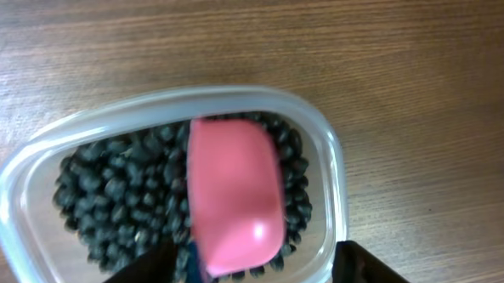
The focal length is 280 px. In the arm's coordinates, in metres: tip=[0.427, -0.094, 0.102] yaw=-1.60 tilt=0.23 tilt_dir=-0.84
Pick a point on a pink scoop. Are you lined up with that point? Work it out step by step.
Pink scoop: at (234, 174)
Where the gripper would land: (249, 218)
Error right in the image: about -0.005 m
Error up in the image: about 0.017 m
Image right, in the arm's axes = (cos(yaw), sin(yaw)) = (cos(-1.60), sin(-1.60)) = (-0.029, -1.000)
Image up, in the arm's axes = (-sin(yaw), cos(yaw)) = (1.000, -0.029)
Move = error right * image right + error up * image up = -0.005 * (-0.029, -1.000) + 0.017 * (1.000, -0.029) = (0.017, 0.005) m
Goal = tip + move = (0.427, -0.094) + (0.017, 0.005) = (0.444, -0.089) m
Length of the move = sqrt(0.017^2 + 0.005^2) = 0.018 m
Lined up (within 0.02 m)? 0.018 < 0.02, so yes
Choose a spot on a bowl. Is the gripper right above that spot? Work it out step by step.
Bowl: at (45, 251)
Where the gripper would land: (249, 218)
Error right in the image: about -0.098 m
Error up in the image: about -0.026 m
Image right, in the arm's axes = (cos(yaw), sin(yaw)) = (cos(-1.60), sin(-1.60)) = (-0.029, -1.000)
Image up, in the arm's axes = (-sin(yaw), cos(yaw)) = (1.000, -0.029)
Move = error right * image right + error up * image up = -0.098 * (-0.029, -1.000) + (-0.026) * (1.000, -0.029) = (-0.023, 0.099) m
Goal = tip + move = (0.427, -0.094) + (-0.023, 0.099) = (0.404, 0.005) m
Length of the move = sqrt((-0.023)^2 + 0.099^2) = 0.102 m
Lined up (within 0.02 m)? 0.102 >= 0.02, so no
